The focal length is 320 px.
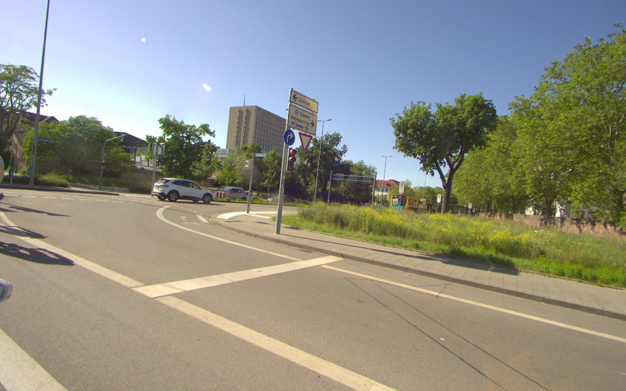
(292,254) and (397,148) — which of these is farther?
(397,148)

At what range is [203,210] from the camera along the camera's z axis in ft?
61.2

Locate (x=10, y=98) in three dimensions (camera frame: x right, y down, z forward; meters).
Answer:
(-48.30, -16.17, 51.14)

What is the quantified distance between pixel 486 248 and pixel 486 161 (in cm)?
3922

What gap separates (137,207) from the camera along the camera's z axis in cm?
1622

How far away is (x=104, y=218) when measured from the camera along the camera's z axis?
11356mm

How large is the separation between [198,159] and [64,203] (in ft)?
123

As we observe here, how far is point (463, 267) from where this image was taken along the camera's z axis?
952 centimetres

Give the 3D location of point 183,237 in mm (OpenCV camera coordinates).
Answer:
(-3970, 972, 9760)

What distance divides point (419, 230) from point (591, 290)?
232 inches

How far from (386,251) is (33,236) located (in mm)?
9423

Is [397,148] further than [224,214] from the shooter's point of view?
Yes

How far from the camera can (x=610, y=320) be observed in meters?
6.33

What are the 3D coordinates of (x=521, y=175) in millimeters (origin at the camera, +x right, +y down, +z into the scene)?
(22997, -3132, 35724)

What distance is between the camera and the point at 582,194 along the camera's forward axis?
28371mm

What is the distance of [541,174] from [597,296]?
118ft

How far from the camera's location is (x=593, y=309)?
6.69m

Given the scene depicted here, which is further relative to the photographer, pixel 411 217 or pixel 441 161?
pixel 441 161

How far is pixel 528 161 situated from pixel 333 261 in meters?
31.5

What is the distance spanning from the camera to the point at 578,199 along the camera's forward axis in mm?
28692

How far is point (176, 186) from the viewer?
2293 centimetres

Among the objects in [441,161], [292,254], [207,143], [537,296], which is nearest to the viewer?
[537,296]

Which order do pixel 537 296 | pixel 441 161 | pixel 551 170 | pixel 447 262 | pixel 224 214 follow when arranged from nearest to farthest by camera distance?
pixel 537 296
pixel 447 262
pixel 224 214
pixel 441 161
pixel 551 170
